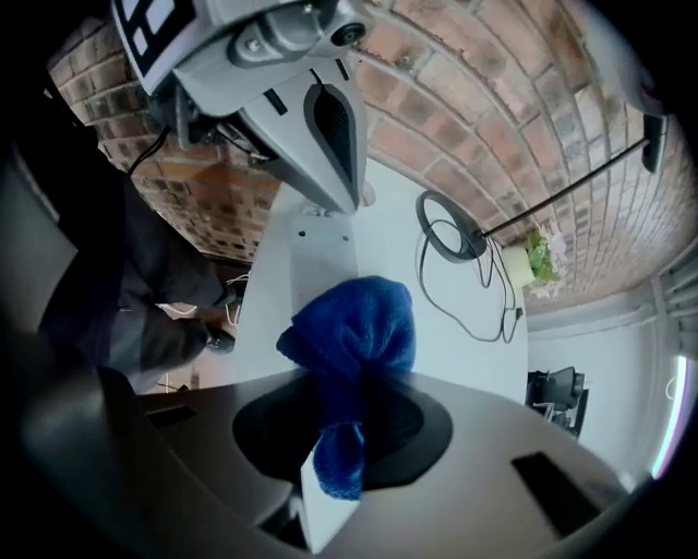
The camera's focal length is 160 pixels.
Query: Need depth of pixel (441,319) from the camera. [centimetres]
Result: 20.4 centimeters.
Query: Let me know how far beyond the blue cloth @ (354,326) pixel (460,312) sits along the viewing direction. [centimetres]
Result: 13.0 centimeters.
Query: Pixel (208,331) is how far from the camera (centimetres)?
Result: 58.2 centimeters.
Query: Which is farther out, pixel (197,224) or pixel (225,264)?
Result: Pixel (225,264).
